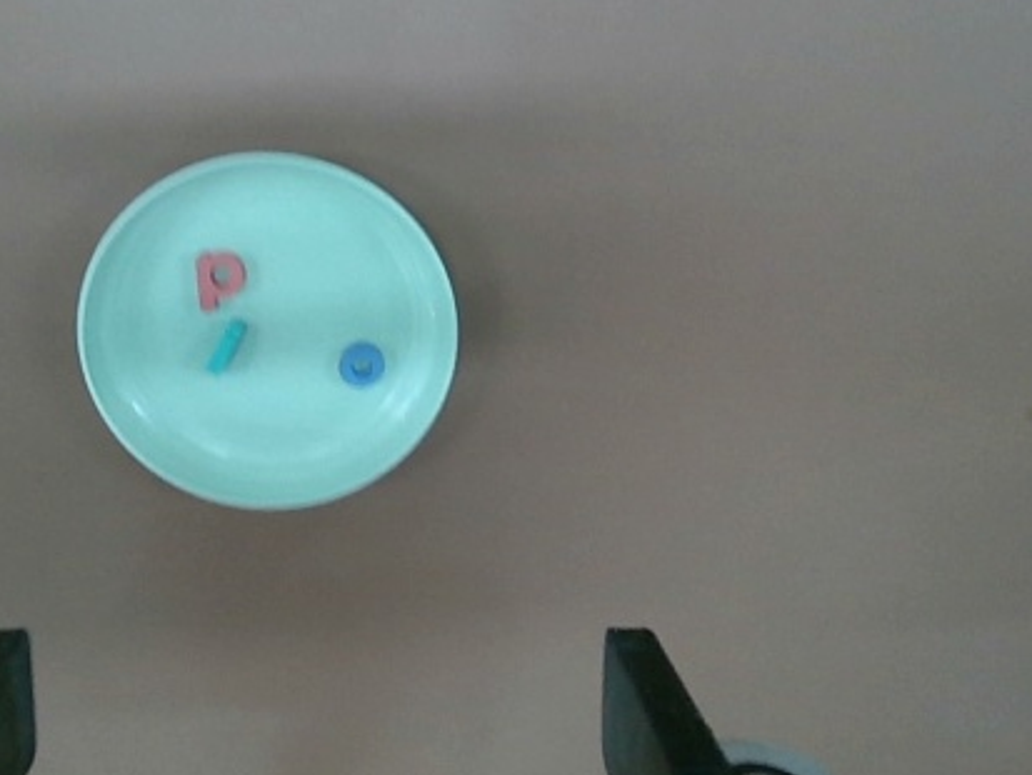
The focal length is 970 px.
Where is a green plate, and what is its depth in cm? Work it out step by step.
Position in the image: (283, 391)
Edge pixels: (78, 331), (456, 331)
Apparent span = 456 - 78 = 378 px
True span ~ 19.7 cm
Distance from the camera = focal length * true span / apparent span = 970 * 19.7 / 378 = 50.6 cm
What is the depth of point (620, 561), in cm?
59.3
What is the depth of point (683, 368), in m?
0.556
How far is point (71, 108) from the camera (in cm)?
49.1
